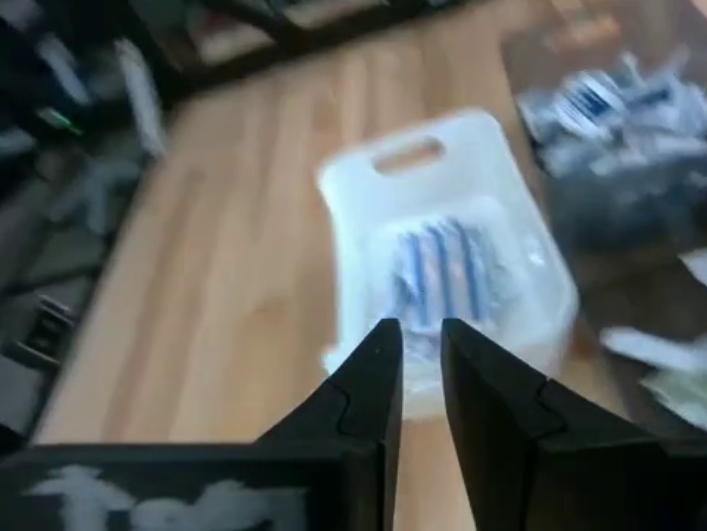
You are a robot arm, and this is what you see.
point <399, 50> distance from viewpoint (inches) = 24.0
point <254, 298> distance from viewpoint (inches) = 17.1
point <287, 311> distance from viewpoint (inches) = 16.1
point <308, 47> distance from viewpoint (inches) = 27.2
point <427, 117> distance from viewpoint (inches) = 19.8
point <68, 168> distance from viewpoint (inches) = 113.2
